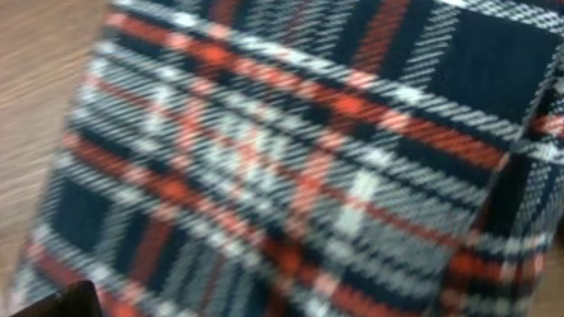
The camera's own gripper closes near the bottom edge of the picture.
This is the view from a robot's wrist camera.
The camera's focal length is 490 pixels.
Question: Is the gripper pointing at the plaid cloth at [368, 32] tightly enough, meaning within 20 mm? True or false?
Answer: false

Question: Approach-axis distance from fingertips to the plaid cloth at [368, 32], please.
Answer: Around 3.5 cm forward.

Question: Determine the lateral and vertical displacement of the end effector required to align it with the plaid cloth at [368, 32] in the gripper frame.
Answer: Go 0.4 cm right and 4.5 cm up.

